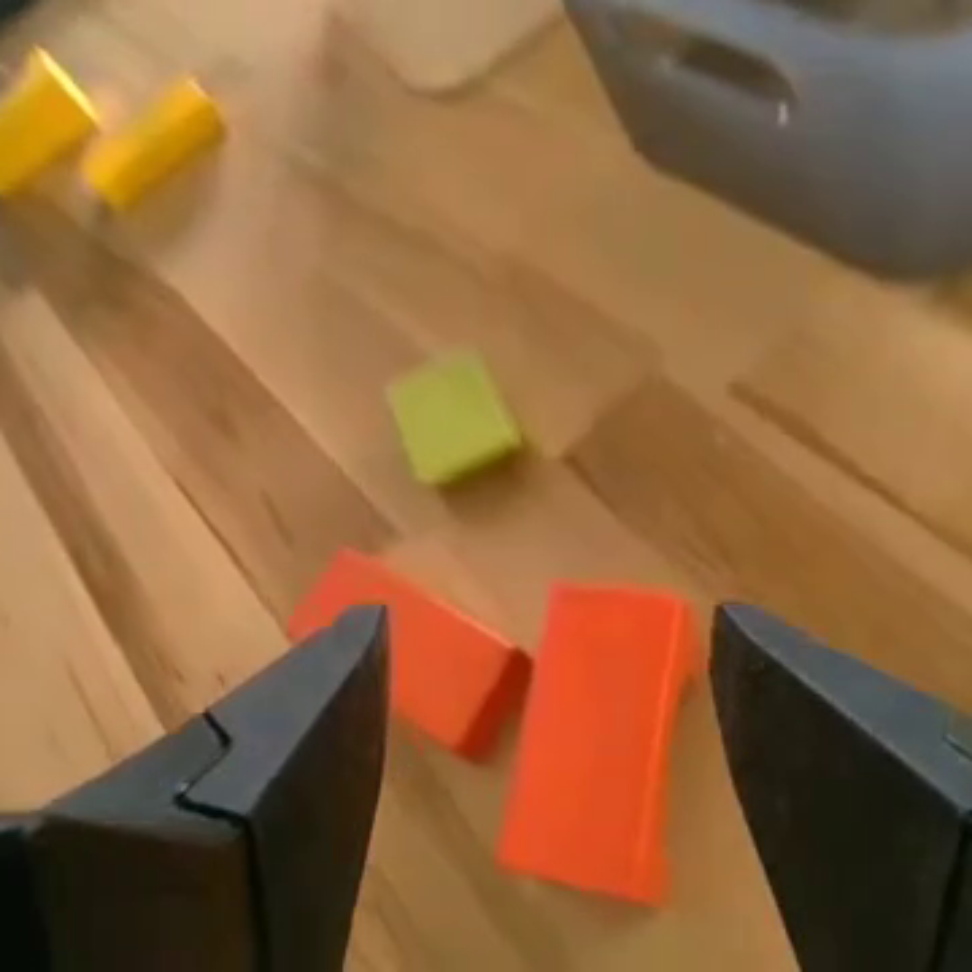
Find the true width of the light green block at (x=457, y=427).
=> 2.9cm
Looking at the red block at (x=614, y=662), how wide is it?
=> 3.0cm
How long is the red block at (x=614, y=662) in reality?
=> 6.1cm
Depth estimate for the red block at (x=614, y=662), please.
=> 18.5cm
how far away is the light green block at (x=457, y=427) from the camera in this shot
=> 23.9cm
